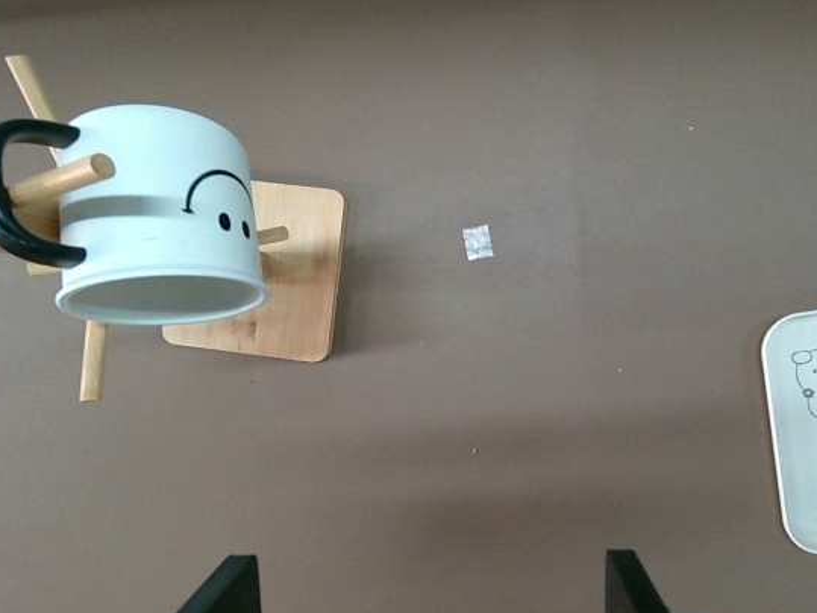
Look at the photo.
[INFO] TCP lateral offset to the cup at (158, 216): 13.1 cm left
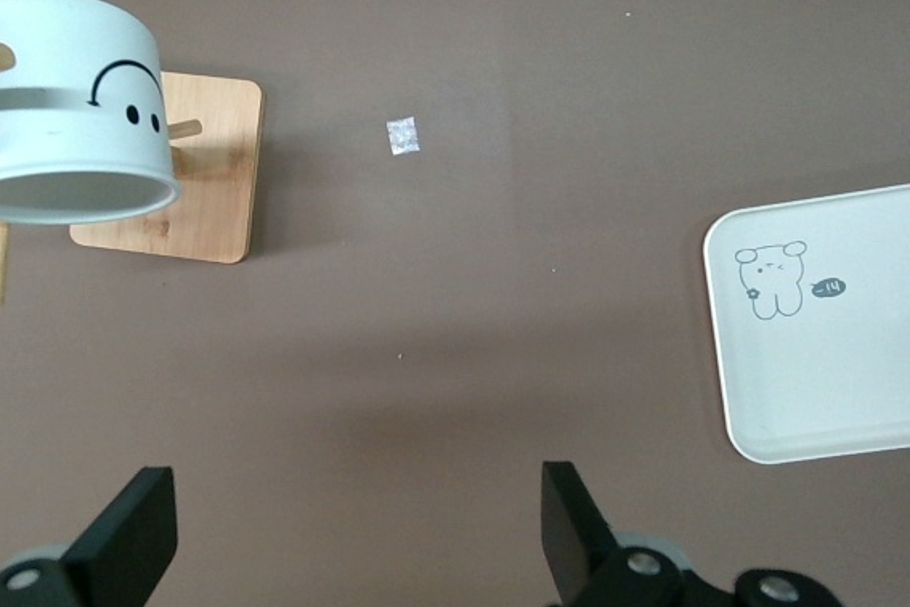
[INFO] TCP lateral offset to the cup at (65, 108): 13.3 cm left
